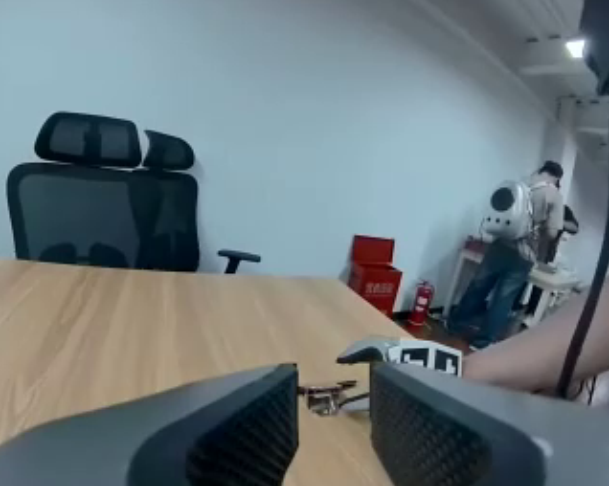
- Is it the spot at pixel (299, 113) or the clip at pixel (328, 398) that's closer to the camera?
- The clip at pixel (328, 398).
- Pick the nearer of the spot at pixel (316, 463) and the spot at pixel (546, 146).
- The spot at pixel (316, 463).
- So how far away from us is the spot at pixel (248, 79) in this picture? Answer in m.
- 1.15 meters.
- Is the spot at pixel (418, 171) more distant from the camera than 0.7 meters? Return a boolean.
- True
